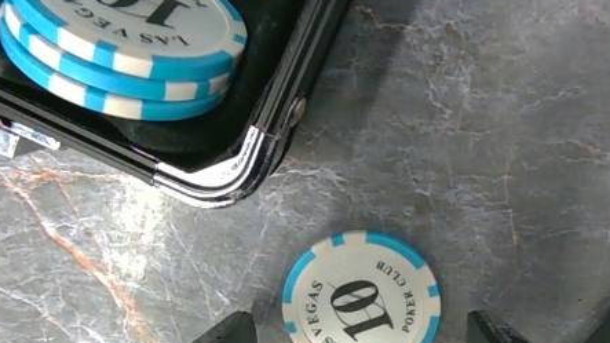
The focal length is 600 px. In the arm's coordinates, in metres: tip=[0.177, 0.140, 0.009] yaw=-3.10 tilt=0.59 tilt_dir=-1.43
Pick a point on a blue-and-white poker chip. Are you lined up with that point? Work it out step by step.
Blue-and-white poker chip: pixel (362, 295)
Spot straight below the gripper: (362, 319)
Error right in the image ~ 0.000 m
Error up in the image ~ 0.007 m
Image right, in the arm's axes = (cos(yaw), sin(yaw)) = (cos(-3.10), sin(-3.10)) = (-0.999, -0.042)
Image up, in the arm's axes = (-sin(yaw), cos(yaw)) = (0.042, -0.999)
Move = error right * image right + error up * image up = 0.000 * (-0.999, -0.042) + 0.007 * (0.042, -0.999) = (0.000, -0.007) m
Target = tip + move = (0.177, 0.140) + (0.000, -0.007) = (0.177, 0.133) m
Distance to move = sqrt(0.000**2 + (-0.007)**2) = 0.007 m
Lined up (within 0.02 m)? 0.007 < 0.02, so yes
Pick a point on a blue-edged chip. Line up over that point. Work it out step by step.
Blue-edged chip: pixel (108, 2)
Spot straight below the gripper: (362, 319)
Error right in the image ~ -0.040 m
Error up in the image ~ 0.073 m
Image right, in the arm's axes = (cos(yaw), sin(yaw)) = (cos(-3.10), sin(-3.10)) = (-0.999, -0.042)
Image up, in the arm's axes = (-sin(yaw), cos(yaw)) = (0.042, -0.999)
Move = error right * image right + error up * image up = -0.040 * (-0.999, -0.042) + 0.073 * (0.042, -0.999) = (0.043, -0.071) m
Target = tip + move = (0.177, 0.140) + (0.043, -0.071) = (0.220, 0.069) m
Distance to move = sqrt(0.043**2 + (-0.071)**2) = 0.083 m
Lined up before the move (within 0.02 m)? 0.083 >= 0.02, so no
